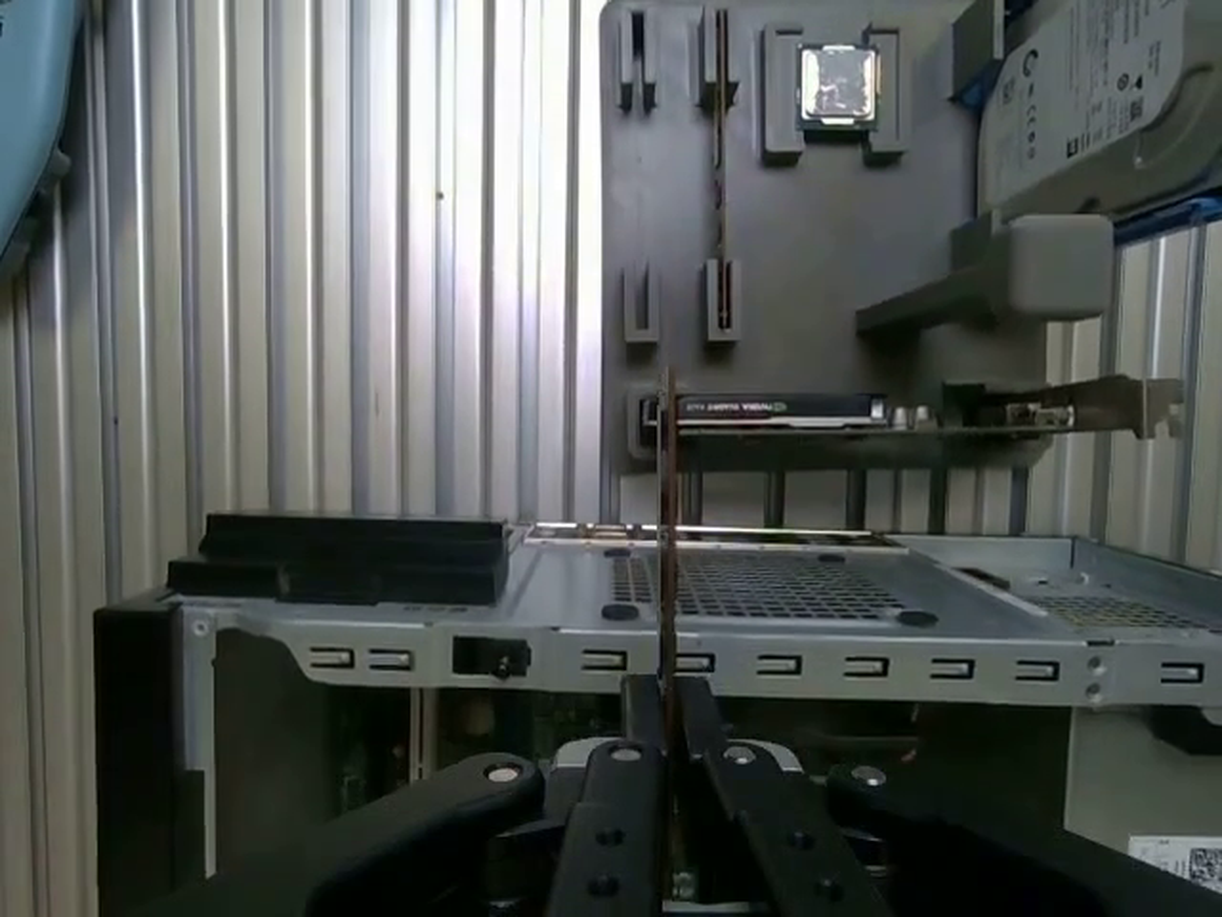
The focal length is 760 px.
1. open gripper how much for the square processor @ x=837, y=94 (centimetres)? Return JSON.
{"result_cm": 3.4}
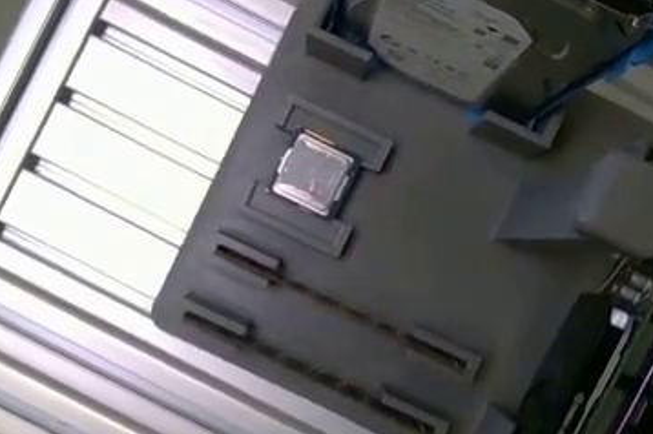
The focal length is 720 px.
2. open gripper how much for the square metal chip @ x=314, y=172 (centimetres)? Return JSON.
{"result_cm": 3.5}
